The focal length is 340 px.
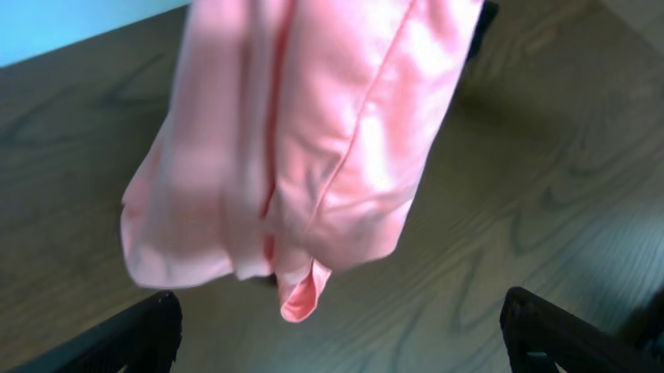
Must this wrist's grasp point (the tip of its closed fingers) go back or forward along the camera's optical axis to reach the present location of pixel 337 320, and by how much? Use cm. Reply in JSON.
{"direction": "forward", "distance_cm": 27.5}

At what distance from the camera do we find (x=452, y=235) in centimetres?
43.3

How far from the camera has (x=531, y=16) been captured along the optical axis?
0.63m

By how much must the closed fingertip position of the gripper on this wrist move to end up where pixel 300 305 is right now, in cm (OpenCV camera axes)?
(-3.6, 9.2, 26.2)

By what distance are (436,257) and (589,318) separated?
0.21 meters

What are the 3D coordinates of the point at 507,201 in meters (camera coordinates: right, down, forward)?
(0.241, 0.020, 0.468)

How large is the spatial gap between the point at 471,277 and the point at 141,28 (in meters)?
0.56

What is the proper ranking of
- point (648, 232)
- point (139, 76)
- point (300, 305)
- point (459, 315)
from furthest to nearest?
point (648, 232)
point (139, 76)
point (459, 315)
point (300, 305)

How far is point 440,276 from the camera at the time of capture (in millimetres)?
410

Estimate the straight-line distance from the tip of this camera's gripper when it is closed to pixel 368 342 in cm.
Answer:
30.7

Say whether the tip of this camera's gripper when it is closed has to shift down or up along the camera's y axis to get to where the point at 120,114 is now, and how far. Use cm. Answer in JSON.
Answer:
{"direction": "up", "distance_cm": 12.4}

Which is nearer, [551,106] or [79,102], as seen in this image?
[79,102]

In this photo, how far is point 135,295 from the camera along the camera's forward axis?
344mm

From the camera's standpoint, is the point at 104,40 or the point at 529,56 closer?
the point at 104,40

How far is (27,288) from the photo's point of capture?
329 millimetres

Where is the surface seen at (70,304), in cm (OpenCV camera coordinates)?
(-26.3, 11.6, 33.1)

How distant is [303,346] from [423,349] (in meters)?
0.14

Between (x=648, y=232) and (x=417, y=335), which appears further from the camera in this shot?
(x=648, y=232)

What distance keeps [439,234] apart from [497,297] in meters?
0.10

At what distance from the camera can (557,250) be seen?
452 mm

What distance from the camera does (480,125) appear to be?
510mm

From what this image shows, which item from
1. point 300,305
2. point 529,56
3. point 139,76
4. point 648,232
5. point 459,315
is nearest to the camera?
point 300,305

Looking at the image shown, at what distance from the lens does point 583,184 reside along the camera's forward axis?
503 mm

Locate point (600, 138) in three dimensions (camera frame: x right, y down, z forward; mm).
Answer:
(436, -80, 547)

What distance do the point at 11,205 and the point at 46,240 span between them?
5.6 cm

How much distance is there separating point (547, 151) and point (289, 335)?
0.46 metres

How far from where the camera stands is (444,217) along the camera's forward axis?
44.1 centimetres
